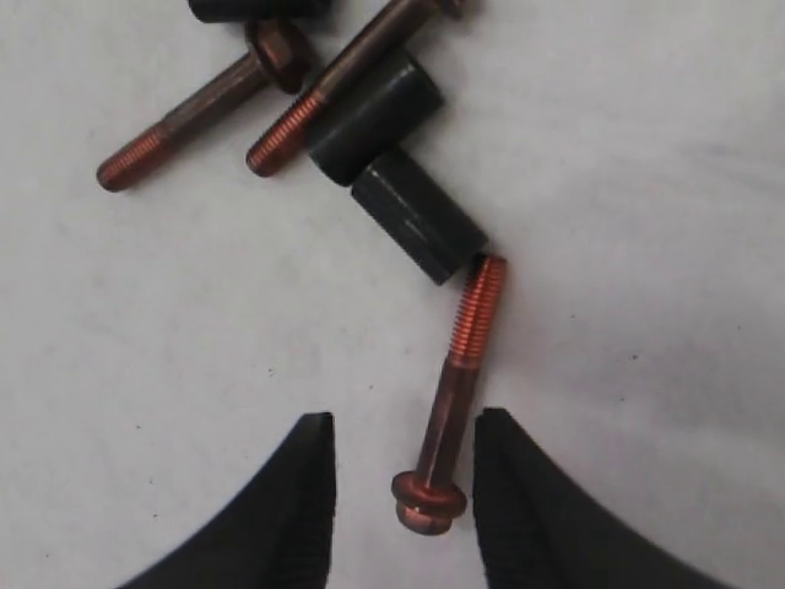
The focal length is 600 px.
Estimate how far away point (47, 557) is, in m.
0.210
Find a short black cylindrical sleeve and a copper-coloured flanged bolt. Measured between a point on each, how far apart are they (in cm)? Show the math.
Short black cylindrical sleeve: at (420, 230), depth ≈ 14.6 cm
Copper-coloured flanged bolt: at (448, 394), depth ≈ 15.6 cm
Difference in the image plane ≈ 4.3 cm
Depth difference = 15.6 − 14.6 = 1.0 cm
Total distance = √(difference in the image plane² + depth difference²) = √(4.3² + 1.0²) = 4.4 cm
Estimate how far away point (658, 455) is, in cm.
15.7
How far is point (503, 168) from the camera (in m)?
0.157
